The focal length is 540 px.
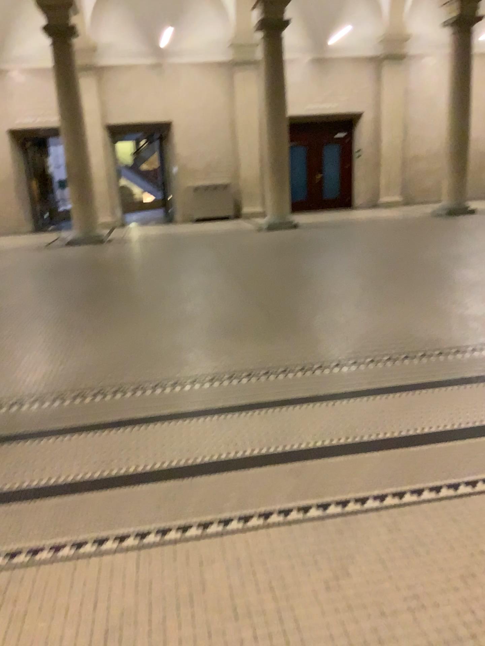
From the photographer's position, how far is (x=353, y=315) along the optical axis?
4828 millimetres

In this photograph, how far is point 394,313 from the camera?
4785 mm

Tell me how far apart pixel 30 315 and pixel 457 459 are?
3.93 m

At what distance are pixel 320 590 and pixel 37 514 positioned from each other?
1.16 meters

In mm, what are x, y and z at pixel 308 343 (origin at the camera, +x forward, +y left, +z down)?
(4312, -536, 219)

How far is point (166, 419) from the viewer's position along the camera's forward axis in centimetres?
306

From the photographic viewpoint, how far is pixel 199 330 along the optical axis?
4.65 metres

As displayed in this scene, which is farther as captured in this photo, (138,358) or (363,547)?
(138,358)

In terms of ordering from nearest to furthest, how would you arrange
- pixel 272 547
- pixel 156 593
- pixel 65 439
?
pixel 156 593, pixel 272 547, pixel 65 439

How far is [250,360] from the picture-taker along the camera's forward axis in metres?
3.95

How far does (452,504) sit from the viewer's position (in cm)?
211

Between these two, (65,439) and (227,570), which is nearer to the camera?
(227,570)

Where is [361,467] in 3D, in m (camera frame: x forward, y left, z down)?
(2.39, -0.53, 0.67)

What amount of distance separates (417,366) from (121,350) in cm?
218

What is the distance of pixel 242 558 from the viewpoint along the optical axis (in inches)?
73.6

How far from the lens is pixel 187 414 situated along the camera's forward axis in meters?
3.11

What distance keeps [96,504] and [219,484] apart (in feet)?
1.73

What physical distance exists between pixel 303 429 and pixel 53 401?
1.57 meters

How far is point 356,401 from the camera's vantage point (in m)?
3.13

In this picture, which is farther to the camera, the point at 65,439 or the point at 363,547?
the point at 65,439

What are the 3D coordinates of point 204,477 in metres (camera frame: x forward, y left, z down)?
(2.44, 0.17, 0.73)

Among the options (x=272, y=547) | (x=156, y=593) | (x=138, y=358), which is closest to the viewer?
(x=156, y=593)

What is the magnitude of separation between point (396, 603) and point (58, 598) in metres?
1.10
